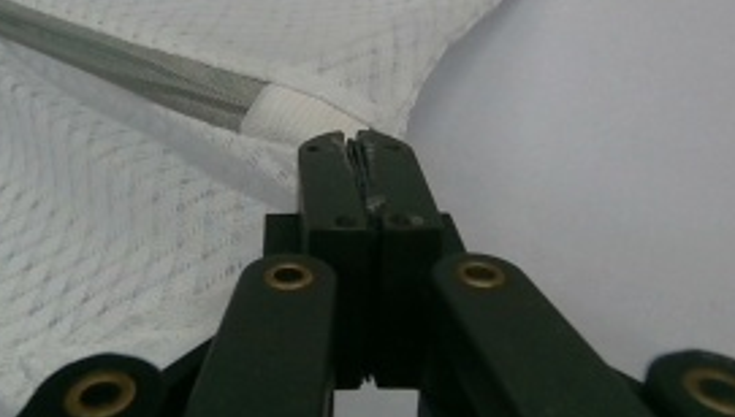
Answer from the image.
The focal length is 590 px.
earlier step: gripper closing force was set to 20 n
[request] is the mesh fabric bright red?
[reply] no, it's white
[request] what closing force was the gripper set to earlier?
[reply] 20 n
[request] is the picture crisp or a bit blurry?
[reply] a bit blurry
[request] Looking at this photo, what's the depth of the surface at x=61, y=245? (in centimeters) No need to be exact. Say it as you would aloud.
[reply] Sixteen centimetres
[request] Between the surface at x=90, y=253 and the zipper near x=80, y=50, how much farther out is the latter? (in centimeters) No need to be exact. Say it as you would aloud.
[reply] Four centimetres
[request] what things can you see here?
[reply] a black gripper, white mesh fabric with a grey zipper, a plain pale surface
